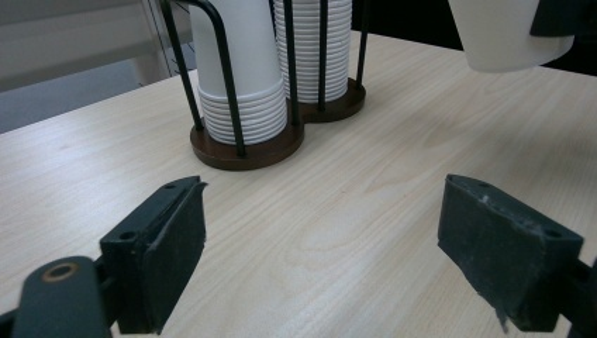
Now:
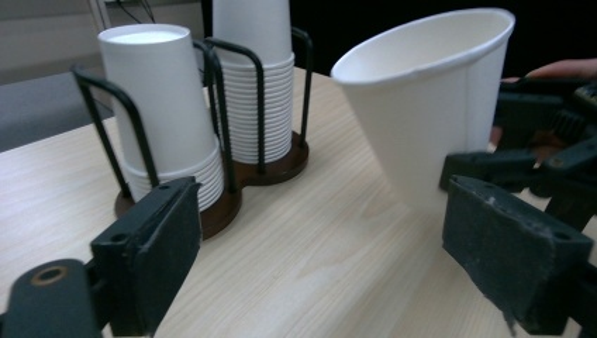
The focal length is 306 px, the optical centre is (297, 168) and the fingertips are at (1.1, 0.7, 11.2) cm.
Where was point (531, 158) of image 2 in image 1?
out of view
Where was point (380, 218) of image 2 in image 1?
[443, 147]
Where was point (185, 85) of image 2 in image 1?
[258, 7]
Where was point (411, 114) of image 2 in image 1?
out of view
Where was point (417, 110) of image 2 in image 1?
out of view
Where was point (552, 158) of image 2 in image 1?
out of view
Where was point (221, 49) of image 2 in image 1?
out of view
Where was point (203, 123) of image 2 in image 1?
[272, 49]
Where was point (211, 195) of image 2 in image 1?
[277, 124]
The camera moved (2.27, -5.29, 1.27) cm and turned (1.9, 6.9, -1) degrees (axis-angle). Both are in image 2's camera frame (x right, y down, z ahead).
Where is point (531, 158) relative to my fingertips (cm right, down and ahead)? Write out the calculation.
In image 1: out of view, so can't triangulate
Depth ≈ 14.2 cm
Right of the camera = (x − centre x) × depth ÷ focal length = (531 − 297) × 14.2 ÷ 306 = 10.9 cm
Down from the camera = (y − centre y) × depth ÷ focal length = (158 − 168) × 14.2 ÷ 306 = -0.5 cm
Offset = (right, down, depth) − fingertips = (10.9, -0.5, 14.2) − (1.1, 0.7, 11.2) = (9.8, -1.2, 3.0) cm
Would closing now pinch that exact spot? no
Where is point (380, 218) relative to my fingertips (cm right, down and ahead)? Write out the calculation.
In image 1: (443, 147)
Lens distortion: small
Without the rotation = (443, 147) rotated by (-1.9, -6.9, 1) degrees = (400, 160)
Parallax in y = 160 − 218 = -58 px
Pixels from centre = 160 − 168 = -8 px
Depth = (focal length × move down − pixels from centre × move ahead) ÷ parallax = (306 × (-5.29) − (-8) × 1.27) ÷ (-58) = (-1618.74 − (-10.16)) ÷ (-58) = -1608.58 ÷ (-58) = 27.7 cm
Right of the camera = (x − centre x) × depth ÷ focal length = (380 − 297) × 27.7 ÷ 306 = 7.5 cm
Down from the camera = (y − centre y) × depth ÷ focal length = (218 − 168) × 27.7 ÷ 306 = 4.5 cm
Offset = (right, down, depth) − fingertips = (7.5, 4.5, 27.7) − (1.1, 0.7, 11.2) = (6.4, 3.8, 16.5) cm
Would closing now pinch that exact spot? no
